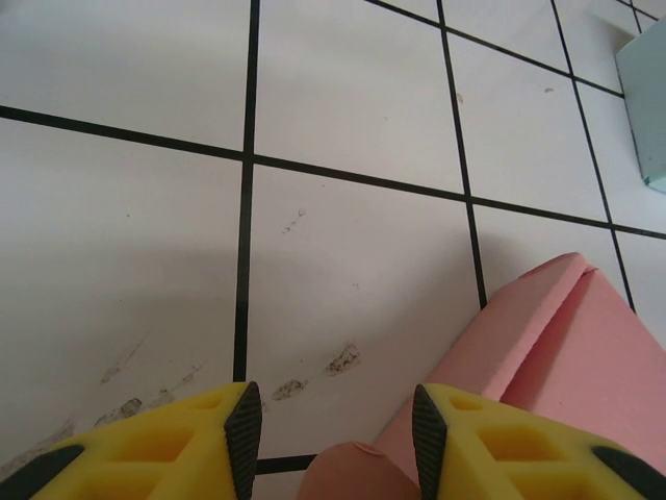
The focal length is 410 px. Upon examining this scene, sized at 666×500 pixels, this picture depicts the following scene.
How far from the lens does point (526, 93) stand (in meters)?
0.23

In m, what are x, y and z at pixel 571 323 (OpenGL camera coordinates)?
(0.073, -0.022, -0.124)

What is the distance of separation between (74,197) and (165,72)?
5.6 centimetres

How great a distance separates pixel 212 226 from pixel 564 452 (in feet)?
0.36

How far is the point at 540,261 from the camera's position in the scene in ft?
0.63

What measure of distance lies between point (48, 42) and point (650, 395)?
22.5cm

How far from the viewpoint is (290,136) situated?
0.514ft

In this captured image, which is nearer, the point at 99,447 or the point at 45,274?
the point at 99,447

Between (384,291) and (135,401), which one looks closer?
(135,401)

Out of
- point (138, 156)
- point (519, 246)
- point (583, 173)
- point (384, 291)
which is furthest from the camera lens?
point (583, 173)

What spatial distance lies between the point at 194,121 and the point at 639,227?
24.5 cm

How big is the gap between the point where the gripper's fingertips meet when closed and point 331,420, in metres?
0.04

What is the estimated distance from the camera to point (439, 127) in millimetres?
192

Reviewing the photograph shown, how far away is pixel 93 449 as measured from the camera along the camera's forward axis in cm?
6.3

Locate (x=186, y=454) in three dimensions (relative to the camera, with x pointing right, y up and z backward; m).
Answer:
(-0.022, -0.031, -0.062)

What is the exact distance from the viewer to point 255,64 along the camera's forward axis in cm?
16.1

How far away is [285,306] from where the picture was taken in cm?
13.6

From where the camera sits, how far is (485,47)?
0.23 meters

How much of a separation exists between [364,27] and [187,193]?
0.12 metres

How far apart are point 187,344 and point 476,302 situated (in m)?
0.11

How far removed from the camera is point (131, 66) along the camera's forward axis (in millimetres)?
139

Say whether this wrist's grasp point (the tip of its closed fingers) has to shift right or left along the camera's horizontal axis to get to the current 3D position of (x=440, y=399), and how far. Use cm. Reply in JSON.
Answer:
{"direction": "right", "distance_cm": 2.0}

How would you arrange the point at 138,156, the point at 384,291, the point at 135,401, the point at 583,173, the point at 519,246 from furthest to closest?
the point at 583,173 → the point at 519,246 → the point at 384,291 → the point at 138,156 → the point at 135,401

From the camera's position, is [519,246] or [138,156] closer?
[138,156]

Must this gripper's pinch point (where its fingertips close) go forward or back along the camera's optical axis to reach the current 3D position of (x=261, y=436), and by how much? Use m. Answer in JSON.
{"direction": "forward", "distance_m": 0.027}

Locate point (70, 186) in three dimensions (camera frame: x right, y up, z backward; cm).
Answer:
(-7.7, 1.9, -12.0)

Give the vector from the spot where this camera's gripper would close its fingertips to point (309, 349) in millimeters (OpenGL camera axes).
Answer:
(-8, 2, -41)
